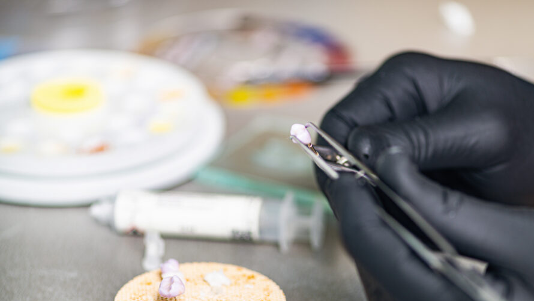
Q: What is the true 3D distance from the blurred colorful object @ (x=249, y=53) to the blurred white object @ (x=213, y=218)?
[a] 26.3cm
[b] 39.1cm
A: [a]
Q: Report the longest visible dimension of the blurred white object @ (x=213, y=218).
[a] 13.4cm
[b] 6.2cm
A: [a]
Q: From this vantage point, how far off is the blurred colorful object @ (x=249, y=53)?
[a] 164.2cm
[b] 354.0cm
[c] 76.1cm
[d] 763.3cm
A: [c]
